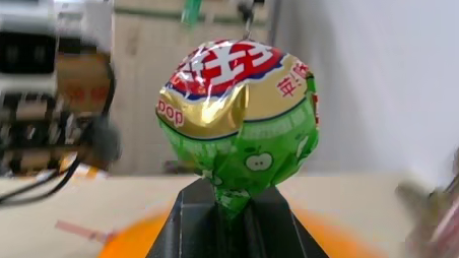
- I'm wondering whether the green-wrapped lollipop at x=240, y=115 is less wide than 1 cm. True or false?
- false
